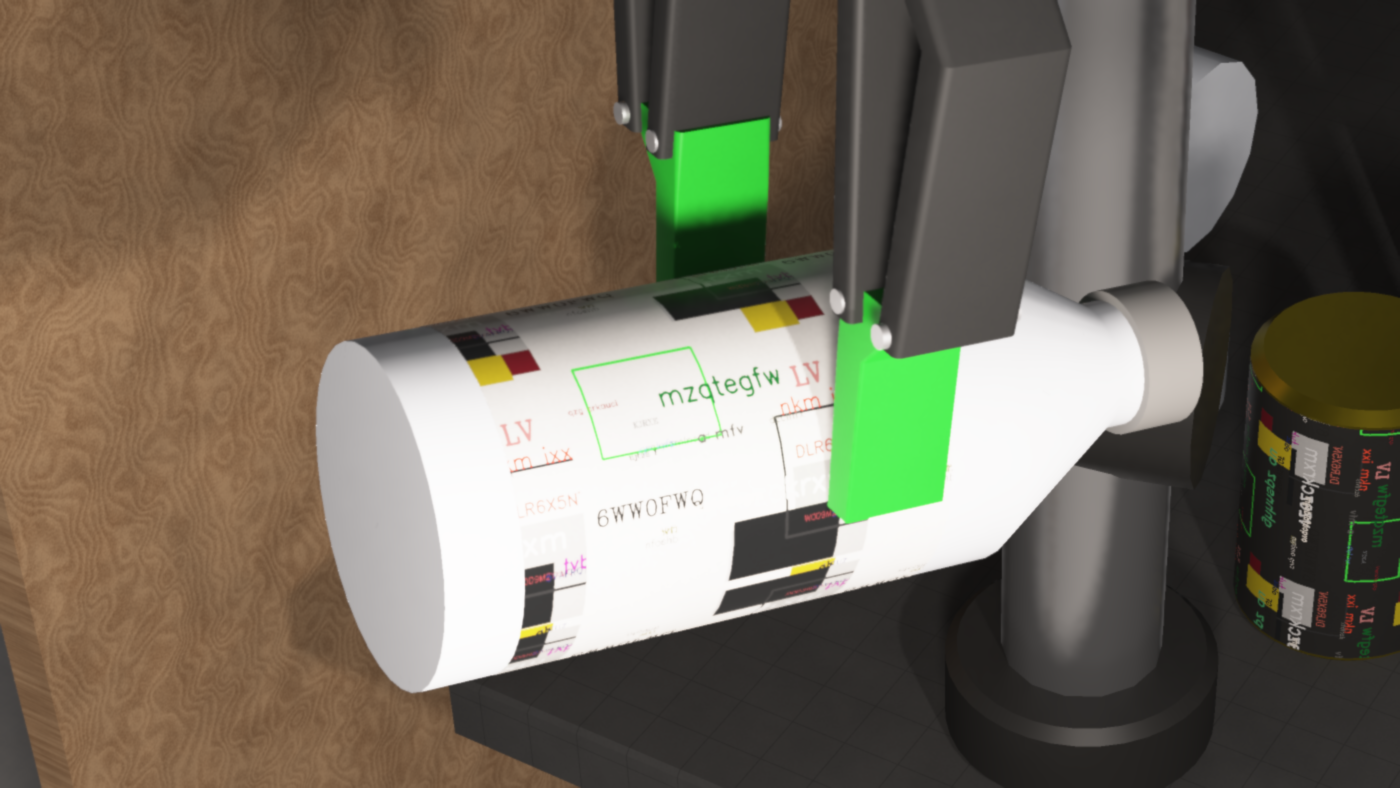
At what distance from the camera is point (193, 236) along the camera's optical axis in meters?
1.217

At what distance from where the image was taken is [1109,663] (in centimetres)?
100.3

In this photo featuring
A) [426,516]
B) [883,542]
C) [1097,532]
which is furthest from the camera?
[1097,532]

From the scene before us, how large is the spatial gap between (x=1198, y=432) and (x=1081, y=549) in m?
0.060

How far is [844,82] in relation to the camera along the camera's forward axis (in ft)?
1.738

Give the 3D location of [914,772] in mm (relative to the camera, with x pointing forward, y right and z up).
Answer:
(1036, 72, -127)

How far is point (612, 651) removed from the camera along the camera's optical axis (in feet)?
3.580

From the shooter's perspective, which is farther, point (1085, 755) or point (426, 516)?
point (1085, 755)

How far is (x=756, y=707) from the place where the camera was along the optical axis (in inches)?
41.93

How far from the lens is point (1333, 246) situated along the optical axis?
4.149ft

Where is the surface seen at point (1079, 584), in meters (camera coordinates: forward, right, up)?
(0.982, 0.121, -0.061)

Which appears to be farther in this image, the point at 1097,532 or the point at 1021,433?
the point at 1097,532

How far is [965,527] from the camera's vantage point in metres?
0.594

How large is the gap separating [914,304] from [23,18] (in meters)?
0.643

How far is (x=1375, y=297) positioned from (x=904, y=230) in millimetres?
564

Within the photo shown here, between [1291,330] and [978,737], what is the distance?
17.3 centimetres

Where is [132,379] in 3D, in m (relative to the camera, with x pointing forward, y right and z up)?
(1.212, -0.223, 0.006)

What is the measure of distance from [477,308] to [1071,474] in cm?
51.1

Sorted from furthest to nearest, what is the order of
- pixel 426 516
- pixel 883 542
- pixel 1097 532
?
pixel 1097 532 > pixel 883 542 > pixel 426 516

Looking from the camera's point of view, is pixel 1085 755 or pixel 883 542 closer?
pixel 883 542

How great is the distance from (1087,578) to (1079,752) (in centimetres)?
6.1

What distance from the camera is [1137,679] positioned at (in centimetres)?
101.4

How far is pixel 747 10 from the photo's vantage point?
0.597 metres
